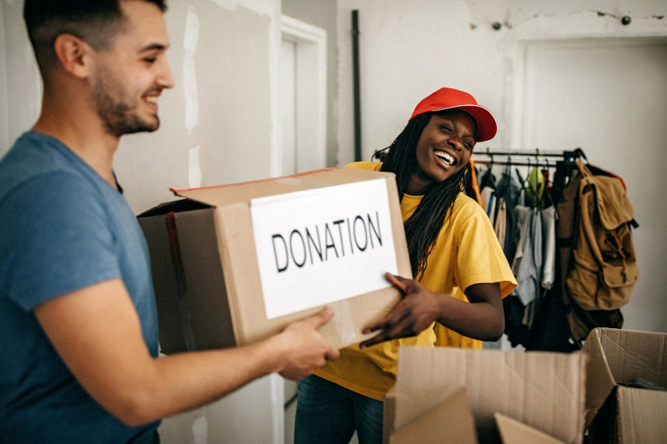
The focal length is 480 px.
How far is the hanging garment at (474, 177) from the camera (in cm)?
213.8
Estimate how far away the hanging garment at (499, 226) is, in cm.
226.6
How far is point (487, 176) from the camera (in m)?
2.436
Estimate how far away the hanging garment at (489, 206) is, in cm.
229.1
